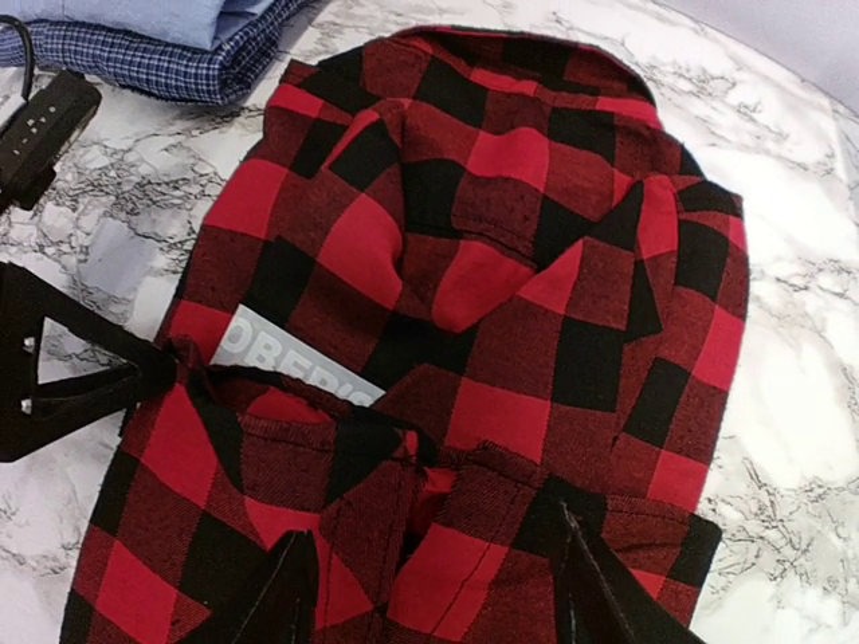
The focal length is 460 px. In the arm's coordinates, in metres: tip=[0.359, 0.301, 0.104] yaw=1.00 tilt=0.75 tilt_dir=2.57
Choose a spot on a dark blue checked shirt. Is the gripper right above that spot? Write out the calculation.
Dark blue checked shirt: pixel (161, 70)
Going straight down, the gripper lands at: (423, 527)
Gap right in the picture ≈ -0.142 m
Gap up in the picture ≈ 0.217 m
Picture right, in the arm's axes = (cos(yaw), sin(yaw)) = (cos(1.00), sin(1.00)) = (0.540, 0.841)
Picture up, in the arm's axes = (-sin(yaw), cos(yaw)) = (-0.841, 0.540)
Move = gap right × picture right + gap up × picture up = -0.142 × (0.540, 0.841) + 0.217 × (-0.841, 0.540) = (-0.259, -0.002) m
Target = tip + move = (0.359, 0.301) + (-0.259, -0.002) = (0.100, 0.299) m
Distance to move = √((-0.259)² + (-0.002)²) = 0.259 m
Lined up (within 0.02 m)? 0.259 ≥ 0.02, so no
